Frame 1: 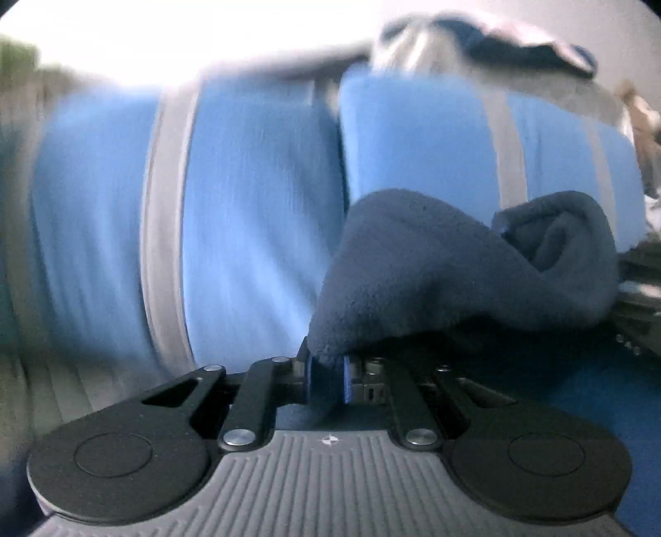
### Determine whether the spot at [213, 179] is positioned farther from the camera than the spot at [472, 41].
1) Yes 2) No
2) No

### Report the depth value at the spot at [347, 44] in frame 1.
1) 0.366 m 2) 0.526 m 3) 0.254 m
2) 0.526 m

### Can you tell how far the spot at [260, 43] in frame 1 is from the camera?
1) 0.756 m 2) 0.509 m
2) 0.509 m

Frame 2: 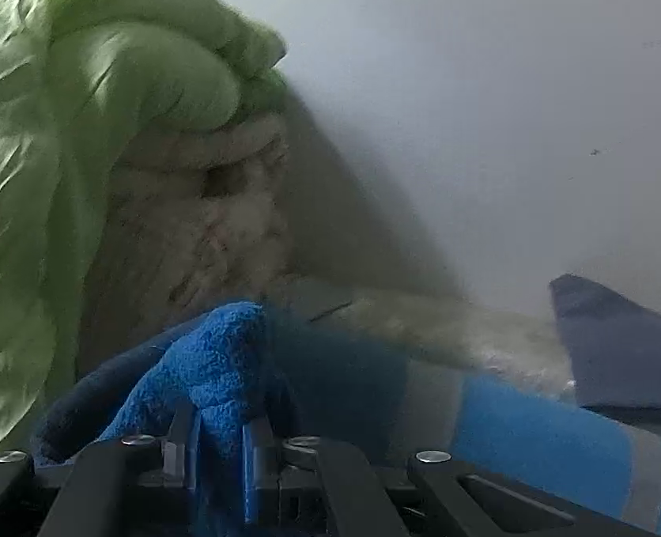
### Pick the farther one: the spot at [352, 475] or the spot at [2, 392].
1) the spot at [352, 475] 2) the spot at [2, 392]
2) the spot at [2, 392]

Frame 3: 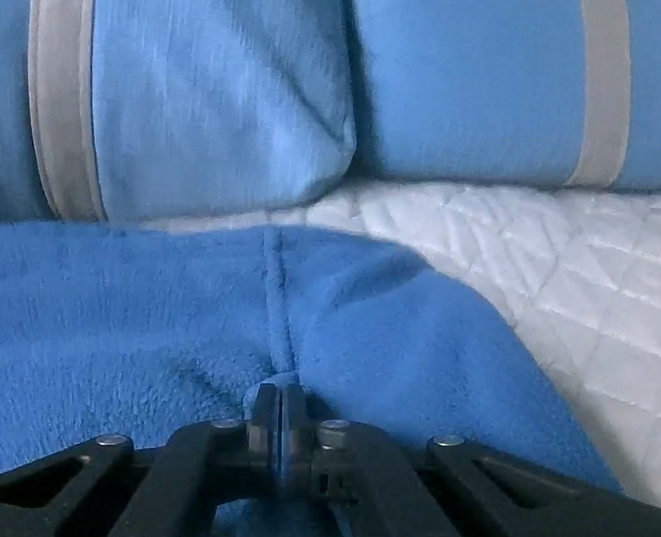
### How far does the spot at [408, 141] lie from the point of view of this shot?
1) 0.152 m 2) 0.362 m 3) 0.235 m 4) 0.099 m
2) 0.362 m

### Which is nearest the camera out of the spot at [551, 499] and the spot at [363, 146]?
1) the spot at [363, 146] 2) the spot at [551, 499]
2) the spot at [551, 499]

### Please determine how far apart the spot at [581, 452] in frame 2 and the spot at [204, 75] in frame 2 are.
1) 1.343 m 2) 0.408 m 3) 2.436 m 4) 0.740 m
2) 0.408 m

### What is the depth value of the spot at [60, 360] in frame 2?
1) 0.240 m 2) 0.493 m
1) 0.240 m

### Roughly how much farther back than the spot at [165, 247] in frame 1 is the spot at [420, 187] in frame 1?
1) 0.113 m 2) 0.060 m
2) 0.060 m

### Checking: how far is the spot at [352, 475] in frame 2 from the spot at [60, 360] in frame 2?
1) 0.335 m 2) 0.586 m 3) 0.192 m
3) 0.192 m

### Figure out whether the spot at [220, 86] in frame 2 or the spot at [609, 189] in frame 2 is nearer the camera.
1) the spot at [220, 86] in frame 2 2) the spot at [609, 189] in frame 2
1) the spot at [220, 86] in frame 2

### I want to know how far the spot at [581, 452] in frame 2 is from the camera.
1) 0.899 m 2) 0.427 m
2) 0.427 m

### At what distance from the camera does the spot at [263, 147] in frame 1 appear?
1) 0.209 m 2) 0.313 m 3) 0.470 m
2) 0.313 m

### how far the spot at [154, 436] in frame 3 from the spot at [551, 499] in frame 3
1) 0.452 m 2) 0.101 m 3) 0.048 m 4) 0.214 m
2) 0.101 m

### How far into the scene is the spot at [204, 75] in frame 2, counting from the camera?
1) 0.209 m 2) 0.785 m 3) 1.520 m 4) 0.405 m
4) 0.405 m

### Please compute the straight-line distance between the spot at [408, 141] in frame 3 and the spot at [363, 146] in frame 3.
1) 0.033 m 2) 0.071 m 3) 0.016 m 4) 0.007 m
1) 0.033 m

